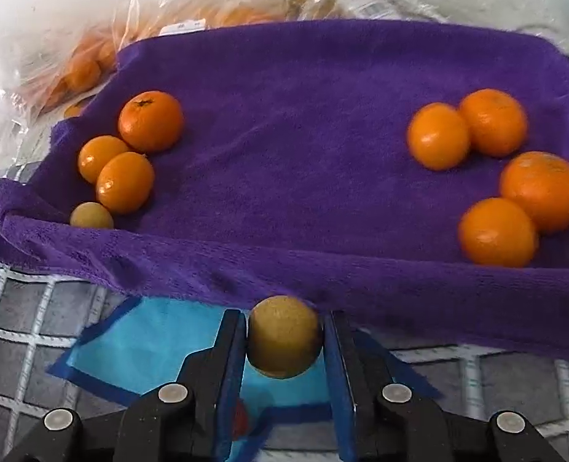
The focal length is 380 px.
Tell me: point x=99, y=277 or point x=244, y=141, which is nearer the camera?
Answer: point x=99, y=277
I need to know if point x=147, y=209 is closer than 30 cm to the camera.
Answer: yes
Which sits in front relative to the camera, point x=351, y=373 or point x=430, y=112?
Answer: point x=351, y=373
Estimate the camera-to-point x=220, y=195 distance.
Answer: 19.8 cm
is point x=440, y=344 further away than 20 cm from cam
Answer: no
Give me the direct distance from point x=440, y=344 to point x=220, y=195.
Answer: 13.0 cm
